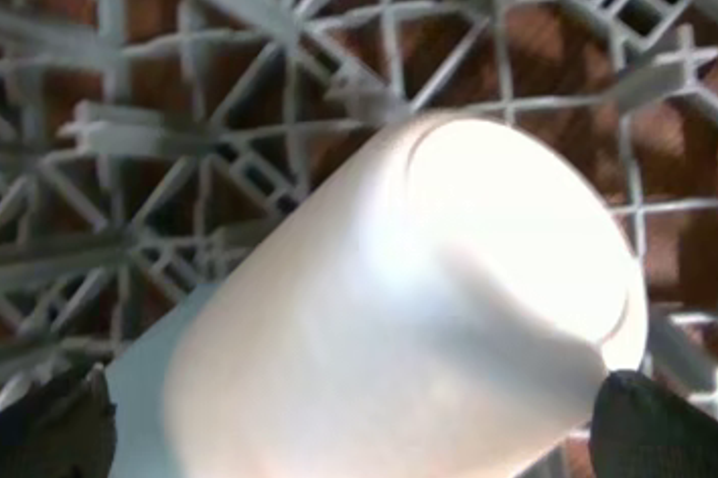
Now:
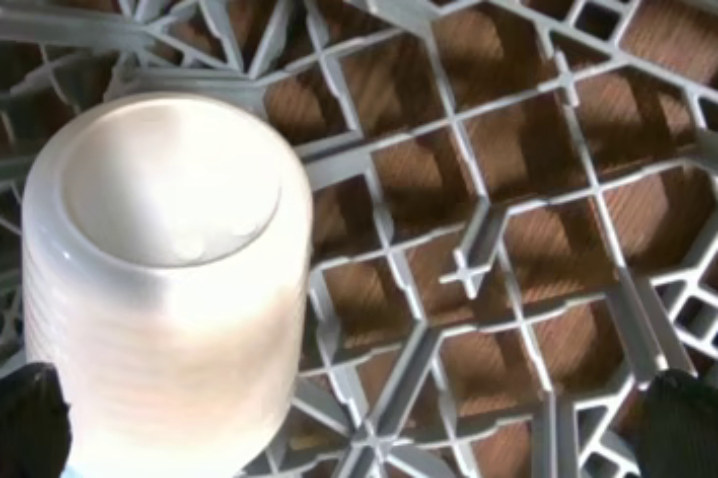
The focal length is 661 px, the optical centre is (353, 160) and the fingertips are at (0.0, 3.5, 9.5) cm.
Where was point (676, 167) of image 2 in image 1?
out of view
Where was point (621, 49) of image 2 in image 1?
out of view
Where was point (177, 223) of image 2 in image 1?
[518, 285]
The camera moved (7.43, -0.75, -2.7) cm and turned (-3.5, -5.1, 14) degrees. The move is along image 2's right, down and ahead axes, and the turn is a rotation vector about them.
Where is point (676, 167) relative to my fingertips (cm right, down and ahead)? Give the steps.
Match in image 1: out of view, so can't triangulate
Depth by eye ≈ 21.6 cm
Right of the camera = (x − centre x) × depth / focal length = (676 − 353) × 21.6 / 661 = 10.6 cm
Down from the camera = (y − centre y) × depth / focal length = (167 − 160) × 21.6 / 661 = 0.2 cm
From the fingertips = (right, down, depth) − fingertips = (10.6, 0.2, 21.6) − (0.0, 3.5, 9.5) = (10.6, -3.3, 12.1) cm
Between the fingers? no
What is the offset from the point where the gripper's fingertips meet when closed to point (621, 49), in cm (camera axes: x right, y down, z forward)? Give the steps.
Match in image 1: out of view, so can't triangulate
Depth by eye ≈ 23.2 cm
Right of the camera = (x − centre x) × depth / focal length = (621 − 353) × 23.2 / 661 = 9.4 cm
Down from the camera = (y − centre y) × depth / focal length = (49 − 160) × 23.2 / 661 = -3.9 cm
From the fingertips = (right, down, depth) − fingertips = (9.4, -3.9, 23.2) − (0.0, 3.5, 9.5) = (9.4, -7.4, 13.7) cm
Between the fingers? no
